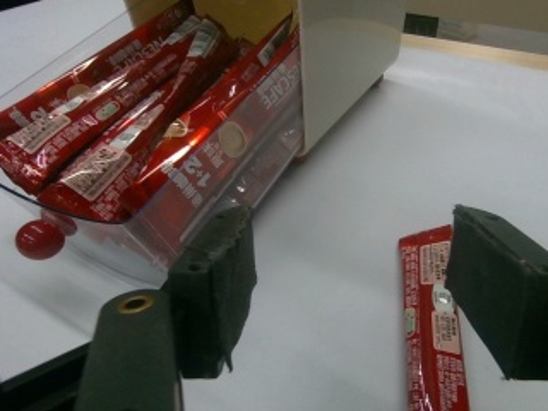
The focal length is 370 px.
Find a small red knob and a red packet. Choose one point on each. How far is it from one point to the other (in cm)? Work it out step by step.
Small red knob: at (40, 235), depth ≈ 15.5 cm
Red packet: at (435, 363), depth ≈ 13.9 cm
Offset across the image ≈ 16.7 cm
Depth offset = 15.5 - 13.9 = 1.6 cm
Straight-line distance = sqrt(offset across the image^2 + depth offset^2) = sqrt(16.7^2 + 1.6^2) = 16.8 cm
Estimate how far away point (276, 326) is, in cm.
16.4
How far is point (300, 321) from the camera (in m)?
0.165
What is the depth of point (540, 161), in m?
0.244
